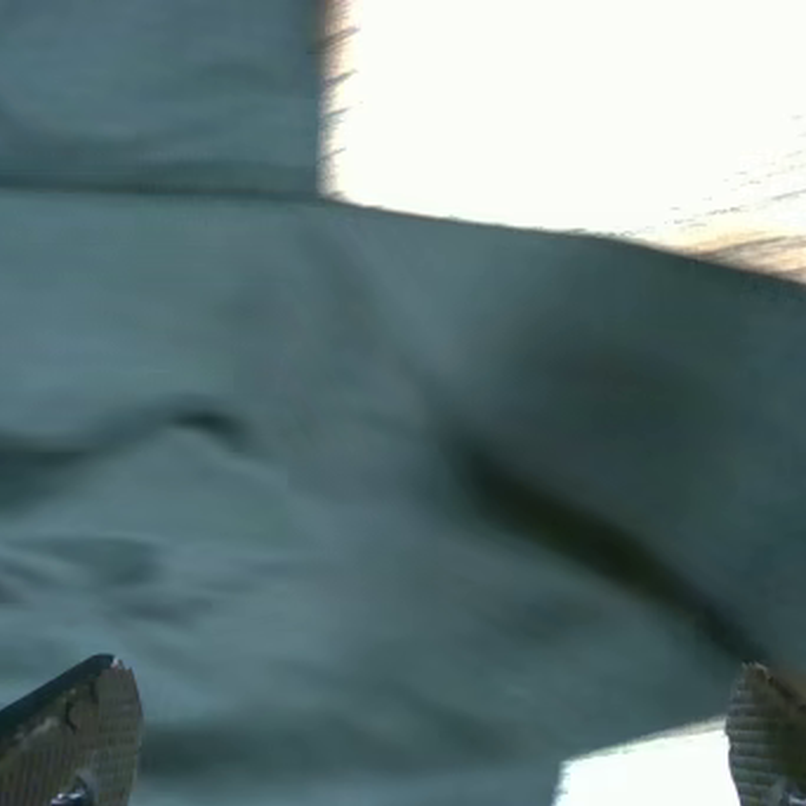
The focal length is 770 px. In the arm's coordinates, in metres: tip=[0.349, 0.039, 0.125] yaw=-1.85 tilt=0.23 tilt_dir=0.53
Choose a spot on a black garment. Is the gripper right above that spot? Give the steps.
Black garment: at (434, 479)
Spot straight below the gripper: (513, 422)
Gap right in the picture ≈ -0.023 m
Gap up in the picture ≈ -0.019 m
Picture right, in the arm's axes = (cos(yaw), sin(yaw)) = (cos(-1.85), sin(-1.85)) = (-0.276, -0.961)
Picture up, in the arm's axes = (-sin(yaw), cos(yaw)) = (0.961, -0.276)
Move = gap right * picture right + gap up * picture up = -0.023 * (-0.276, -0.961) + (-0.019) * (0.961, -0.276) = (-0.012, 0.027) m
Target = tip + move = (0.349, 0.039) + (-0.012, 0.027) = (0.337, 0.066) m
Distance to move = sqrt((-0.012)^2 + 0.027^2) = 0.030 m
Lined up (within 0.02 m)? 0.030 >= 0.02, so no
